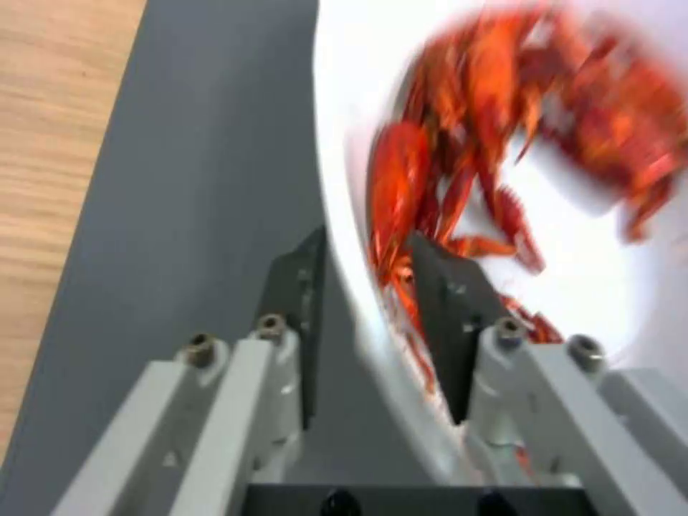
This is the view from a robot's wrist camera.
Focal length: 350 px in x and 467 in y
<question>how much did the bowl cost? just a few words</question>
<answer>can't tell from the photo</answer>
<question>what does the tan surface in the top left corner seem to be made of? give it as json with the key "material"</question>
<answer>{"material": "wood"}</answer>
<question>Compute the depth of the shells near (502, 129) in camera coordinates.</question>
<answer>0.183 m</answer>
<question>The spot at pixel (142, 452) is how far from the camera?</question>
<answer>0.062 m</answer>
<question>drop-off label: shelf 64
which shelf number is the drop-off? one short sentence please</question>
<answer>the drop-off is shelf 64.</answer>
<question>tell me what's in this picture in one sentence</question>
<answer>a robot gripper is straddling the rim of a white bowl holding red crayfish, with a dark grey surface and some light wood beside it.</answer>
<question>How far is the shells near (502, 129) away from the spot at pixel (310, 135)?</question>
<answer>0.112 m</answer>
<question>Please report the distance between the lens and the spot at pixel (549, 79).</question>
<answer>0.192 m</answer>
